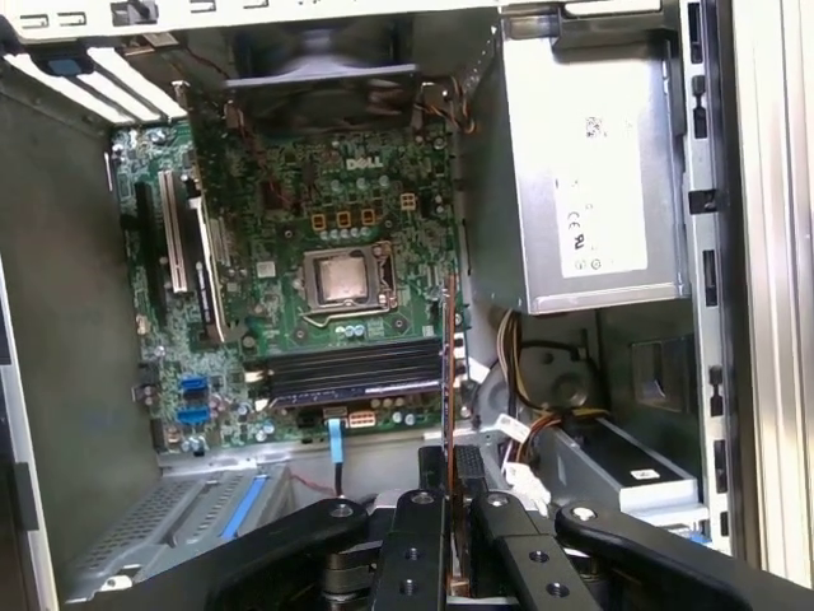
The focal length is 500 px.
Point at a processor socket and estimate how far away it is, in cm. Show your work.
Location: (351, 279)
Edge pixels: (306, 284), (393, 275)
Size in pixels = sqrt((393 - 306)**2 + (284 - 275)**2) = 87 px
Physical size ~ 6.5 cm
Depth = focal length * physical size / size in pixels = 500 * 6.5 / 87 = 37.4 cm
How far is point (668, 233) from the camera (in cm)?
24.2
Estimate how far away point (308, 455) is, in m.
0.40
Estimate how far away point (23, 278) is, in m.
0.26
